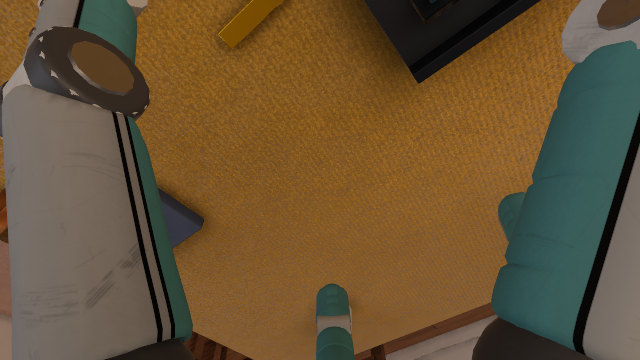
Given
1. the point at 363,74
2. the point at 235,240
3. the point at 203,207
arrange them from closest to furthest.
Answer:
the point at 363,74 → the point at 203,207 → the point at 235,240

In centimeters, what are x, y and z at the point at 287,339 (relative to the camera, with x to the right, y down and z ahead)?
(-8.4, 41.1, 90.3)

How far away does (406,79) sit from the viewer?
1.546ft

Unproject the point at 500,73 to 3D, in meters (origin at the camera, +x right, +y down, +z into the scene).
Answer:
(0.242, -0.143, 0.469)

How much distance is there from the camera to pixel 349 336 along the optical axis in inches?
6.61

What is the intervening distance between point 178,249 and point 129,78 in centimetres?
67.4

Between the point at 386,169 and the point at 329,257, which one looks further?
the point at 329,257

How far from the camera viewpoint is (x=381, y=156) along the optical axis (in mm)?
549

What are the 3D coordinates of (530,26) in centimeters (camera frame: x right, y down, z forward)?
(26.0, -18.9, 43.2)

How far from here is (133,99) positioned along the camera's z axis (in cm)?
6.1

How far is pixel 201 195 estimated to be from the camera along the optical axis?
0.590 metres

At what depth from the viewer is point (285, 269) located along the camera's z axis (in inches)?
28.40

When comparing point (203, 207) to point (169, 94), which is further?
point (203, 207)

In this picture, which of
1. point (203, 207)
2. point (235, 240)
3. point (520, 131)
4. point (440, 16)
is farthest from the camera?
point (235, 240)

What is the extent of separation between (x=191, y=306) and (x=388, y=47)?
69.0cm

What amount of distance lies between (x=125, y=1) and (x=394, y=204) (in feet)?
1.876

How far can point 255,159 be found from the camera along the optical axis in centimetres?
54.7

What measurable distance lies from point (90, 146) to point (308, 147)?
0.488 meters

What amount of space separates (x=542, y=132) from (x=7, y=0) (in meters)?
0.717

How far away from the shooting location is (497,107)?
1.643 ft

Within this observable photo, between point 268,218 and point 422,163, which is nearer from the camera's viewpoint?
point 422,163

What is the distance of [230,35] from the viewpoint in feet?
1.379

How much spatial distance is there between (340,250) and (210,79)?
0.398 m
